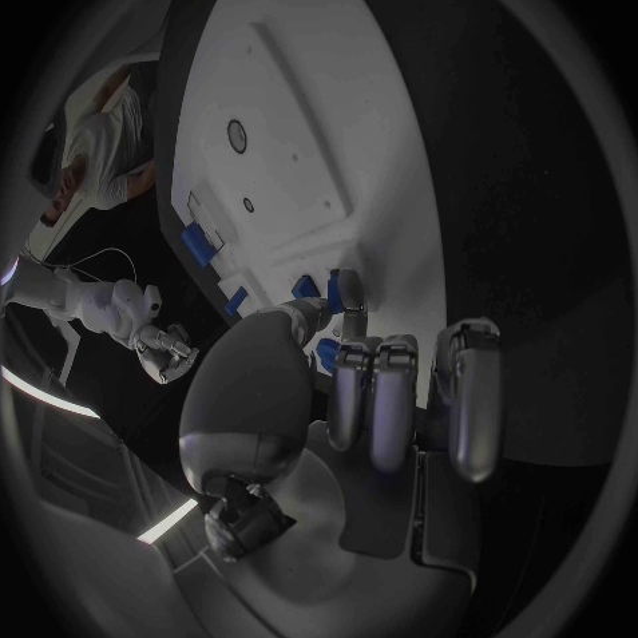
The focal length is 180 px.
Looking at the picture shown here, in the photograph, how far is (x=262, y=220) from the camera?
0.146 m

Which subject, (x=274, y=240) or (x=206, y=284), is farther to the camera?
(x=206, y=284)

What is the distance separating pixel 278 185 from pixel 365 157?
0.203ft

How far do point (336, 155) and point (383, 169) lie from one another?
2.8 centimetres

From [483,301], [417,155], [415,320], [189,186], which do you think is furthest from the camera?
[189,186]

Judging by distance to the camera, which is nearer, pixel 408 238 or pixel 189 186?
pixel 408 238

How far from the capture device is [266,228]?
15.1cm

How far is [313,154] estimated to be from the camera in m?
0.086

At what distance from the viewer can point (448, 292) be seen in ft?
0.326

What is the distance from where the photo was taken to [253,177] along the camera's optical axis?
11.9 centimetres

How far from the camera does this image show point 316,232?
13.4 centimetres

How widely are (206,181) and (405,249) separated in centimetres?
21.8

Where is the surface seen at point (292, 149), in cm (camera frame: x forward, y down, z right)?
(9.0, -8.1, -1.6)

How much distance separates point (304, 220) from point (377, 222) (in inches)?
2.00

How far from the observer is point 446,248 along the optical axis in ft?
0.280

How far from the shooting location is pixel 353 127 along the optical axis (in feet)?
0.240

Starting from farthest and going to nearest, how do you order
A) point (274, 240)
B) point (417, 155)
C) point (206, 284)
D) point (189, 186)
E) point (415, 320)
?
1. point (206, 284)
2. point (189, 186)
3. point (274, 240)
4. point (415, 320)
5. point (417, 155)

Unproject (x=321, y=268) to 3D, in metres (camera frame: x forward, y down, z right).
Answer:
(0.144, -0.033, 0.002)

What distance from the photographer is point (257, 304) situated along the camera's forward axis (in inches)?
10.68

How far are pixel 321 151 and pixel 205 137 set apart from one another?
122 mm

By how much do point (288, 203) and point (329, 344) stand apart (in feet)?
0.487

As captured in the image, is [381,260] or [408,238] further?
[381,260]

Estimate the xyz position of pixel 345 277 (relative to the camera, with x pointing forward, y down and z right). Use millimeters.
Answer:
(124, -23, 18)
